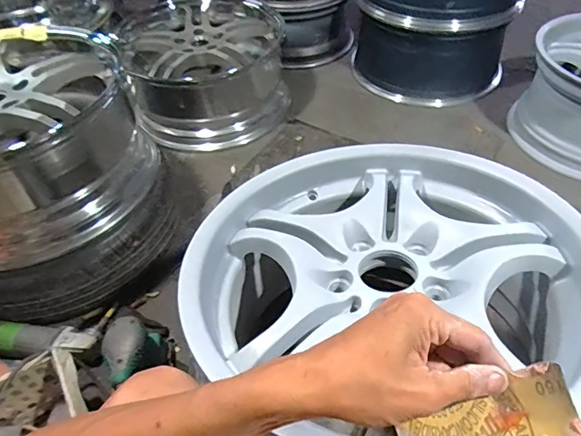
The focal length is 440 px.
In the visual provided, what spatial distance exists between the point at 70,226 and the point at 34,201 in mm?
78

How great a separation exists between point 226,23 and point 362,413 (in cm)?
134.4

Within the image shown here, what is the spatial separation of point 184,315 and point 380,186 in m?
0.31

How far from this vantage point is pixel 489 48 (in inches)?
50.80

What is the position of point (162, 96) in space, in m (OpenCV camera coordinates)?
(-0.355, -0.337, 1.263)

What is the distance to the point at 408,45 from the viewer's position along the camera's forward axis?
137.0 centimetres

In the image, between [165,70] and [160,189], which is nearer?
[160,189]

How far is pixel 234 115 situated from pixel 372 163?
2.375ft

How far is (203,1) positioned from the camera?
4.420 ft

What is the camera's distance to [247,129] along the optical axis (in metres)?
1.30

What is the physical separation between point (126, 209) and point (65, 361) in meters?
0.32

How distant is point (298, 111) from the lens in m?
1.39

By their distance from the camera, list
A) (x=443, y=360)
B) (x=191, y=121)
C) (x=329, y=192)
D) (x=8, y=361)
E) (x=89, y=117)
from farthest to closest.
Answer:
(x=191, y=121) → (x=8, y=361) → (x=89, y=117) → (x=329, y=192) → (x=443, y=360)

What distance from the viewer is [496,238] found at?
1.676 ft

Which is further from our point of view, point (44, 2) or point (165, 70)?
point (44, 2)

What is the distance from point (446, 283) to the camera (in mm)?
490

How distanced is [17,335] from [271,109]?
2.825ft

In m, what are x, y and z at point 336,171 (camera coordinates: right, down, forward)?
(0.070, -0.069, 0.651)

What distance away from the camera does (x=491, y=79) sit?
1.36 meters

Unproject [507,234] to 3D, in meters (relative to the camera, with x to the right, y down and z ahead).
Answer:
(0.264, 0.021, 0.513)

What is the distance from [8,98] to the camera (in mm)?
840

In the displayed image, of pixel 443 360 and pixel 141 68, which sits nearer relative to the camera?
pixel 443 360

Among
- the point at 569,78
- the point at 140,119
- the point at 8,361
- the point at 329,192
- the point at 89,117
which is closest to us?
the point at 329,192
